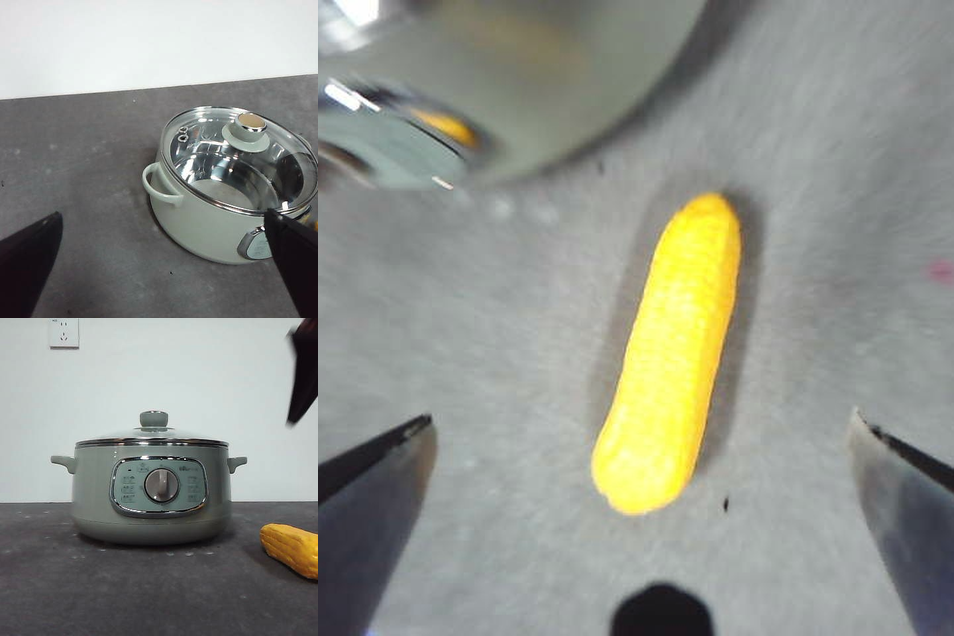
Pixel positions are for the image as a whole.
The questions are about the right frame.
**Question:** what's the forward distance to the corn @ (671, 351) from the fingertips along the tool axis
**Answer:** 0.104 m

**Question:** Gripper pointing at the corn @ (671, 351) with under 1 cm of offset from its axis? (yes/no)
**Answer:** no

